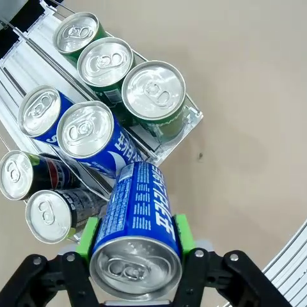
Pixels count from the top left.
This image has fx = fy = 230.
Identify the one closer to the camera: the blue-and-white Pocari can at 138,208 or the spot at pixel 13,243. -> The blue-and-white Pocari can at 138,208
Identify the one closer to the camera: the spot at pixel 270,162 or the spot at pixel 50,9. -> The spot at pixel 270,162
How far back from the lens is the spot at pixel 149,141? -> Approximately 31.5 centimetres
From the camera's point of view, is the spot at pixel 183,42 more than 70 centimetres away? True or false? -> False
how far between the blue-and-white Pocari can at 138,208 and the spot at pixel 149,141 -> Approximately 19.0 centimetres
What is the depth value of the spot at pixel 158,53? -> Approximately 33.6 centimetres
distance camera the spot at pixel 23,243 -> Approximately 32.7 centimetres
